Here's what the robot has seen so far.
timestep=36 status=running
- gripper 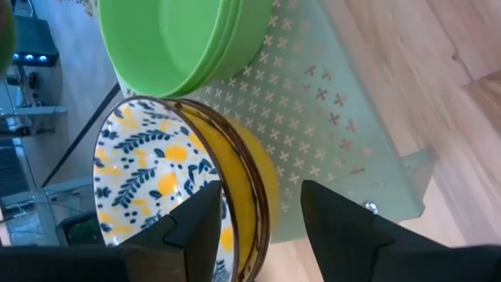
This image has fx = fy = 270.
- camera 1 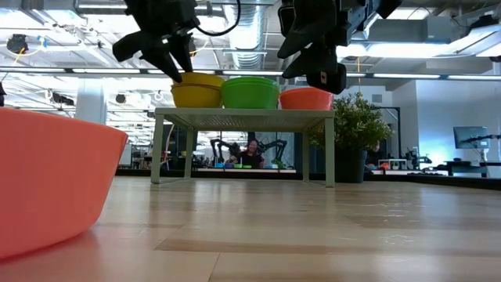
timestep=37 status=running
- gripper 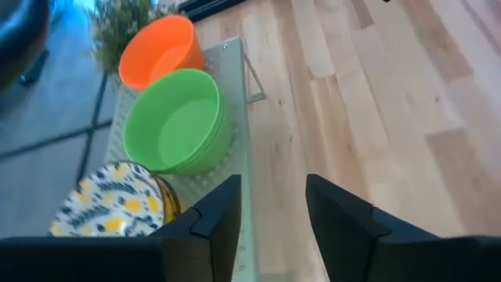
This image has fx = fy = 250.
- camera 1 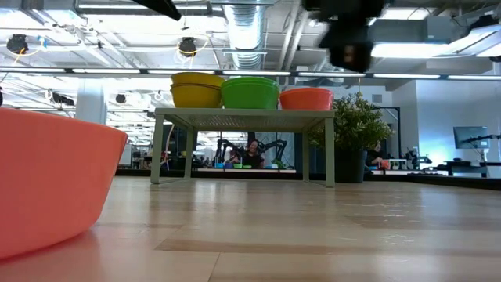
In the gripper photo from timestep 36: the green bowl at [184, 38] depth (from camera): 19.8 centimetres
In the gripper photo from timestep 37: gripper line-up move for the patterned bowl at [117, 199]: Left: 13.7 centimetres, down: 7.5 centimetres
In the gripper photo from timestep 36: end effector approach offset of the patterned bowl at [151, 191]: 6.9 centimetres
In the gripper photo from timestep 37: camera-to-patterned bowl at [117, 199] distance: 23.7 centimetres
